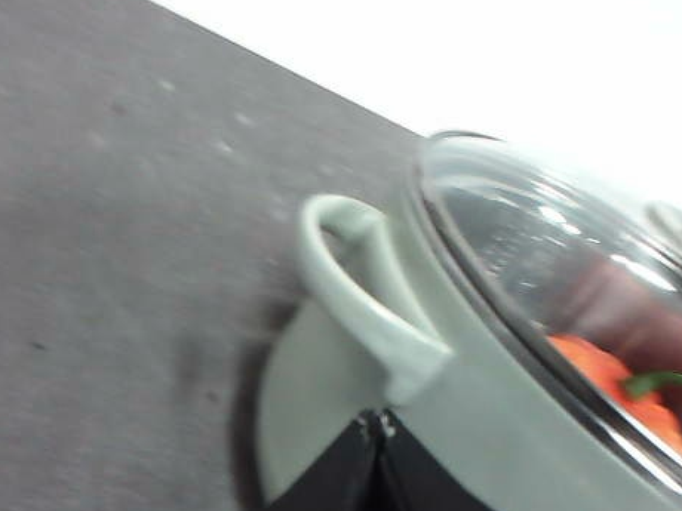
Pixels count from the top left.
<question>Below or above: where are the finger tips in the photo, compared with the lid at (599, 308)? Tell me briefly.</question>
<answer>The finger tips appear below the lid at (599, 308) in the photo.</answer>
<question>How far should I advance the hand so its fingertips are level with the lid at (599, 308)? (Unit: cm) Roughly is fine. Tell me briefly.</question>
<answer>21 cm ahead.</answer>
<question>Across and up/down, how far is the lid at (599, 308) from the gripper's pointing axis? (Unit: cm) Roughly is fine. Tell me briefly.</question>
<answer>You'd move 12 cm to the right and 6 cm down.</answer>
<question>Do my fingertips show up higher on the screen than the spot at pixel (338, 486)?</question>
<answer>Yes.</answer>
